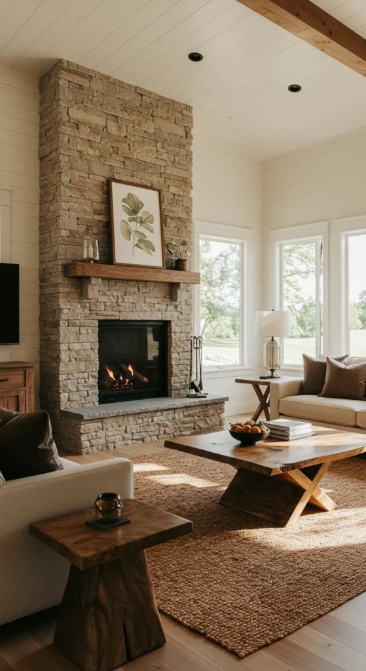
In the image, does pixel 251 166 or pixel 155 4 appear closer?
pixel 155 4

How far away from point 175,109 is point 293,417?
3.41 meters

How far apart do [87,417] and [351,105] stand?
4.09 metres

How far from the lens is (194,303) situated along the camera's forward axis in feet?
21.2

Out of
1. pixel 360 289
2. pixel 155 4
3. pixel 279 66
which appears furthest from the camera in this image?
pixel 360 289

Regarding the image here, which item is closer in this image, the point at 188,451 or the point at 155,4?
the point at 188,451

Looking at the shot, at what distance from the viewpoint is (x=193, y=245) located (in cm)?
643

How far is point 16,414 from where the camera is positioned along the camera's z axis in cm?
223

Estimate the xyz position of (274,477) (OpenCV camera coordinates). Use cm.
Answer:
(55, 84, 321)

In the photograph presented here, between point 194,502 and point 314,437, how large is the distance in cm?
88

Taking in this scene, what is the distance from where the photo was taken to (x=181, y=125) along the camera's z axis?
5762 mm

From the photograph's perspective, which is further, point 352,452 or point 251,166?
point 251,166

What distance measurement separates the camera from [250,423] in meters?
3.28

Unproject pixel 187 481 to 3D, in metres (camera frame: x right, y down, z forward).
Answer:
(0.03, 1.06, 3.91)

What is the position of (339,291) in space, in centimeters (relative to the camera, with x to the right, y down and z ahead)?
(186, -52, 642)

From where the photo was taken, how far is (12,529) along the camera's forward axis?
6.28ft

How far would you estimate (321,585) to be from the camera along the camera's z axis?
234cm

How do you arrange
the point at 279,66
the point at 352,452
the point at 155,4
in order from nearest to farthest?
the point at 352,452
the point at 155,4
the point at 279,66

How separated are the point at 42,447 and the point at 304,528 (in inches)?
64.9

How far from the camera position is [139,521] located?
1.91m

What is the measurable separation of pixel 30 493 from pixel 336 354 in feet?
16.8

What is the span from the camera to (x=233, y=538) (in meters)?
2.84

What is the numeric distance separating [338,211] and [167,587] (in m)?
5.18
